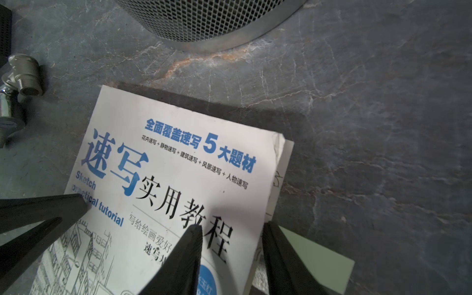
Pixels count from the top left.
EE vertical move in image to aim at the sticky note at pixel column 319, row 258: down
the sticky note at pixel column 319, row 258 offset from gripper (L/R): 0.054 meters right
